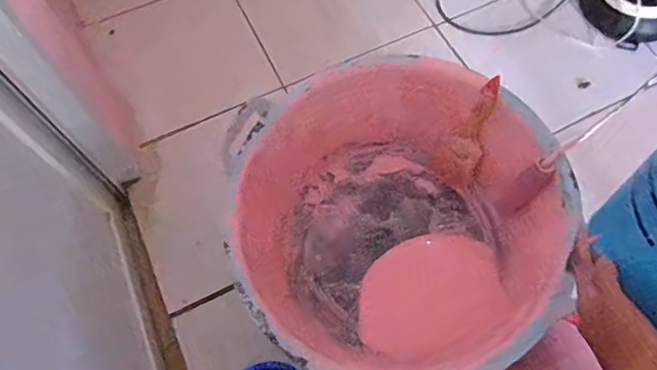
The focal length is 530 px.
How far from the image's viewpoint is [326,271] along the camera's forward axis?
77.7cm

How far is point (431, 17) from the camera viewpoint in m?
0.99

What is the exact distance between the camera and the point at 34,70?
2.102 feet

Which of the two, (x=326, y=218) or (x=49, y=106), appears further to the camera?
(x=326, y=218)

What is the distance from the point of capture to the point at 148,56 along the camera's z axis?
1001 millimetres

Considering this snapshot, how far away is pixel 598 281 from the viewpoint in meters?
0.46

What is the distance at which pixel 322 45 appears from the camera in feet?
3.21

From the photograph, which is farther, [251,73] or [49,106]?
[251,73]

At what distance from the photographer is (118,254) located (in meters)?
0.75

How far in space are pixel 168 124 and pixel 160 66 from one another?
0.482ft

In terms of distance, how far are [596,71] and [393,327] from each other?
1.884 feet

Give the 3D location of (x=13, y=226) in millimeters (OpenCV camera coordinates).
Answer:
(-293, 38, 502)

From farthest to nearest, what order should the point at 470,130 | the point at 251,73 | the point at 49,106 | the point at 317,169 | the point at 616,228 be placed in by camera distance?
the point at 251,73
the point at 317,169
the point at 470,130
the point at 49,106
the point at 616,228

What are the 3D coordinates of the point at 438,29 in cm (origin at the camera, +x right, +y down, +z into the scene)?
(20.7, -29.2, 97.6)

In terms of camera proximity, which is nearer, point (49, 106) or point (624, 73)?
point (49, 106)

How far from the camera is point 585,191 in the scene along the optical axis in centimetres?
83.2

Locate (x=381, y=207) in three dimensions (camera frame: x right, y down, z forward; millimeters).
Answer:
(82, 34, 813)

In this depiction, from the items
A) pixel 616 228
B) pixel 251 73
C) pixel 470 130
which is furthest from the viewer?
pixel 251 73

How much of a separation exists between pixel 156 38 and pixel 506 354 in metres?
0.84

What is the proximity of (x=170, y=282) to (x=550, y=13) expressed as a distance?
2.691 ft

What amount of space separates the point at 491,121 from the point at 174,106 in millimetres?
540

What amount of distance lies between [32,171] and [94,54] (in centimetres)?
46.3

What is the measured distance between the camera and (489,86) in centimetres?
67.9
